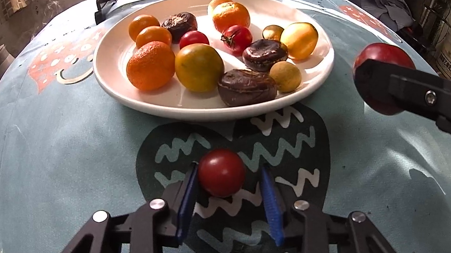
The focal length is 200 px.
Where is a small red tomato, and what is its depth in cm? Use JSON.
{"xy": [220, 168], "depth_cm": 10.7}
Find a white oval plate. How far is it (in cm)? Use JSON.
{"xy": [178, 109], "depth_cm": 11.1}
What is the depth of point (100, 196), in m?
0.109
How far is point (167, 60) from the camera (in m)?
0.146
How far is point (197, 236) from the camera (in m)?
0.100
